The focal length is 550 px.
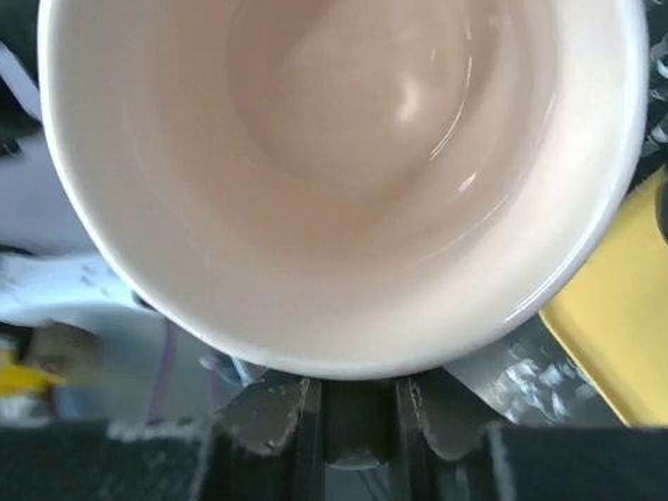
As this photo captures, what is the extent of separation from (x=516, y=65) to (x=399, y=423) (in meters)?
0.072

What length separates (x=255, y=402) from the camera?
88mm

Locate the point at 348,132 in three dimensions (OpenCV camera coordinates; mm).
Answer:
(3, -28, 130)

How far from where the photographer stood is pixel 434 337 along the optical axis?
9.2cm

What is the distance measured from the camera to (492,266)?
0.097 metres

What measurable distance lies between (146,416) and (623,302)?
0.528 m

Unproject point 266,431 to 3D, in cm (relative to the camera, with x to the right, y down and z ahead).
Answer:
(-0.9, 2.4, 7.4)

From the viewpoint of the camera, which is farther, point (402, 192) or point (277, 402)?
point (402, 192)

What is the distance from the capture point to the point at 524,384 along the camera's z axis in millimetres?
395

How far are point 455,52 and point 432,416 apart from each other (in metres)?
0.080

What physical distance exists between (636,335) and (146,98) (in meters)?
0.356

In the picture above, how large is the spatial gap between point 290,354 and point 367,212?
0.145ft

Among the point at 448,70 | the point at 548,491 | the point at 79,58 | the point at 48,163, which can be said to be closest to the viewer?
the point at 548,491

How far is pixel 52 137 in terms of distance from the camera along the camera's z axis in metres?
0.082

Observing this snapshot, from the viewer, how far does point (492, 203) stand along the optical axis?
107 mm

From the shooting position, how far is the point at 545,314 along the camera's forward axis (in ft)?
1.273

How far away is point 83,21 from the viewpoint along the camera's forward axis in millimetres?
82

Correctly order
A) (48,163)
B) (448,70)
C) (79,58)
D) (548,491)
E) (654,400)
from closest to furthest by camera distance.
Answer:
1. (548,491)
2. (79,58)
3. (448,70)
4. (654,400)
5. (48,163)

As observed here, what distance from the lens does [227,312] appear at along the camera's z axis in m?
0.094

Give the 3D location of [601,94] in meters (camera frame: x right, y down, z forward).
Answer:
(0.042, -0.024, 0.083)

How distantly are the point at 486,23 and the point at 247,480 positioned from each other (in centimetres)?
9.9

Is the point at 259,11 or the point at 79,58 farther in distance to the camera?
the point at 259,11

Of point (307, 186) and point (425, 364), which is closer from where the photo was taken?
point (425, 364)
